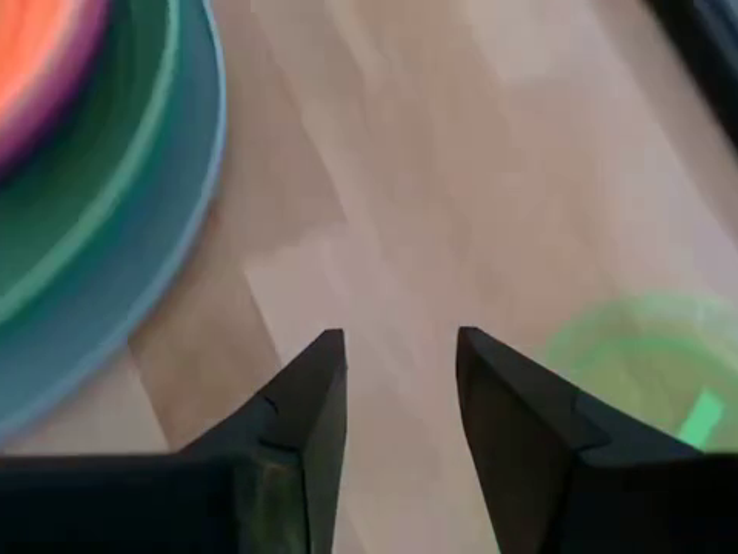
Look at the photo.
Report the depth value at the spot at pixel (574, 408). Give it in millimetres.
71 mm from the camera.
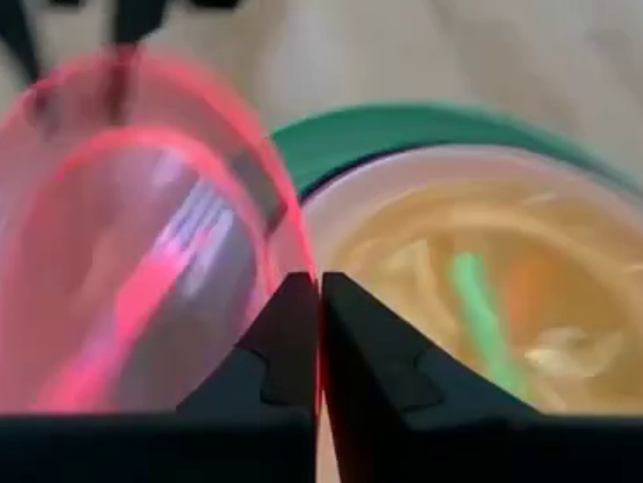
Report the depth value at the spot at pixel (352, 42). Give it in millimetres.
393 mm from the camera.
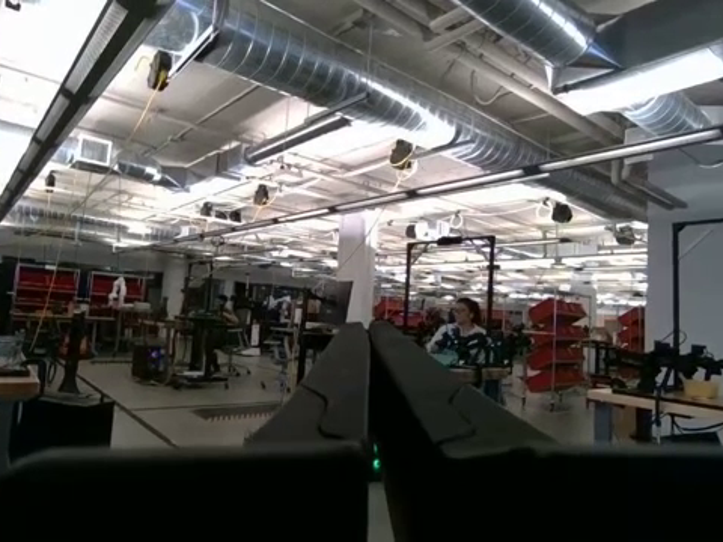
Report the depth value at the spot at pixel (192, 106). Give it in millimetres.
3906 mm from the camera.
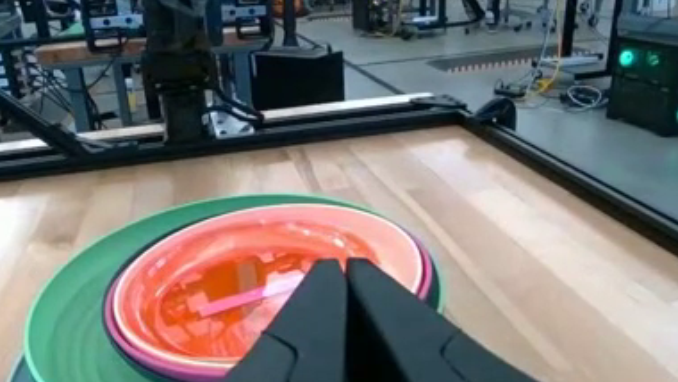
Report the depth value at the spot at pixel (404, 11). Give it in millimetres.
5417 mm from the camera.
